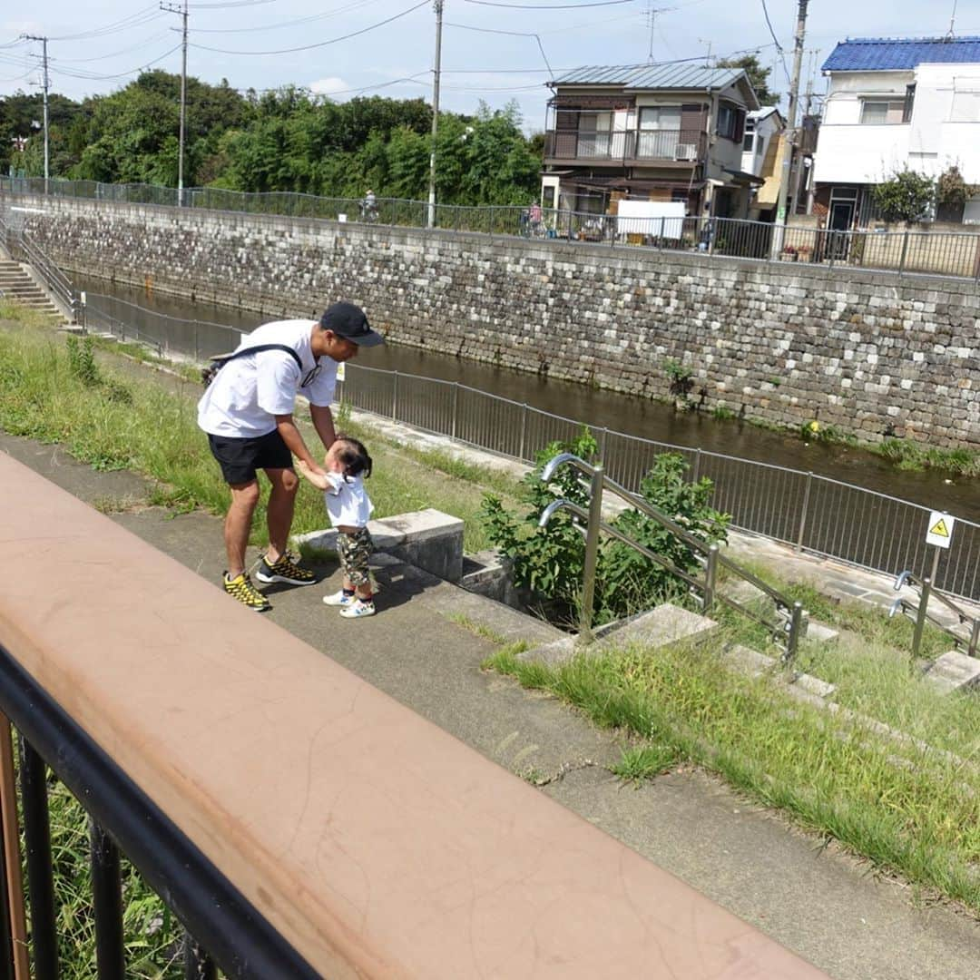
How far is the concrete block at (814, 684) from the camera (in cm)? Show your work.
Edge pixels: (795, 678), (833, 693)
Physical span ≈ 24.5 cm
Span in pixels = √((833 − 795)² + (693 − 678)²) = 41 px
Focal length ≈ 1050 px
Depth = focal length × physical span / span in pixels = 1050 × 24.5 / 41 = 627.4 cm
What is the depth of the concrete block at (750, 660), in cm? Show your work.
Edge pixels: (724, 652), (774, 671)
Physical span ≈ 30.0 cm
Span in pixels = √((774 − 724)² + (671 − 652)²) = 53 px
Depth = focal length × physical span / span in pixels = 1050 × 30.0 / 53 = 594.3 cm
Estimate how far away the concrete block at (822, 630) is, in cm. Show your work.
Edge pixels: (807, 626), (837, 638)
Physical span ≈ 32.1 cm
Span in pixels = √((837 − 807)² + (638 − 626)²) = 32 px
Depth = focal length × physical span / span in pixels = 1050 × 32.1 / 32 = 1053.3 cm
